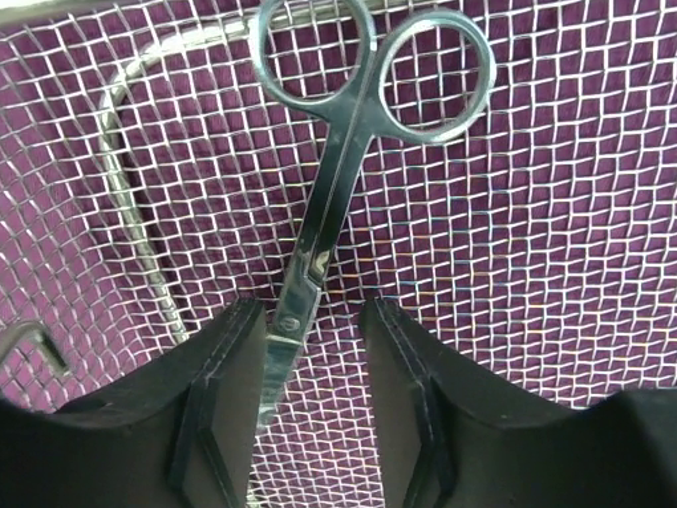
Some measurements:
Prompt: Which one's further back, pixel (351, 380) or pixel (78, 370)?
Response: pixel (351, 380)

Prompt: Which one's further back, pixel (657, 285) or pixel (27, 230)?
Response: pixel (657, 285)

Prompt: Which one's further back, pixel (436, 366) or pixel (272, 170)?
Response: pixel (272, 170)

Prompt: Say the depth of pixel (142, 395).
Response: 7.6 cm

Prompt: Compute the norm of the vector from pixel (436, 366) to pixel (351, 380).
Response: 8.3 cm

